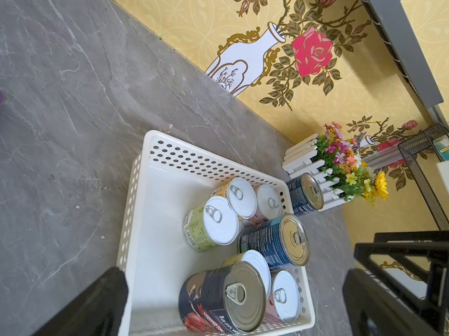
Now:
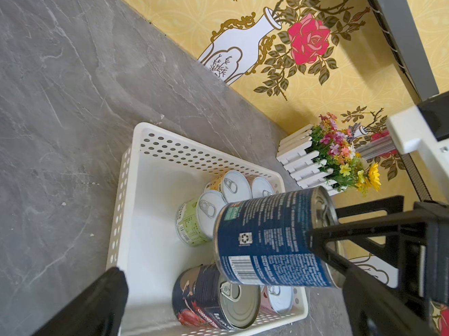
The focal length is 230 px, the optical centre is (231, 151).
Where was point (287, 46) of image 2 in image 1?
[291, 58]
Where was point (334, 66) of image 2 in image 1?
[337, 77]
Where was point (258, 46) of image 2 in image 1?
[263, 58]
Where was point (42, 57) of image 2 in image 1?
[61, 71]
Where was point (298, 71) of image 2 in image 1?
[302, 82]
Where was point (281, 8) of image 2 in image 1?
[284, 22]
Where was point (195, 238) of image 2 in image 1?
[201, 243]
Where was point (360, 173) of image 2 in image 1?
[367, 182]
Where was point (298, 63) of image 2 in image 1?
[302, 74]
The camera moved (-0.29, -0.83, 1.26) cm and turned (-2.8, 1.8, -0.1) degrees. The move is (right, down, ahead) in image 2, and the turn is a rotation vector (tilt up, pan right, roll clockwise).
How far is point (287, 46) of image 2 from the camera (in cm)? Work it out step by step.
In image 1: (291, 58)
Lens distortion: small, but non-square pixels can throw off triangulation
Estimated depth ≈ 61.2 cm
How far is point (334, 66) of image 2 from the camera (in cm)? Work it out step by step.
In image 1: (337, 77)
Lens distortion: small, but non-square pixels can throw off triangulation
Estimated depth ≈ 65.6 cm
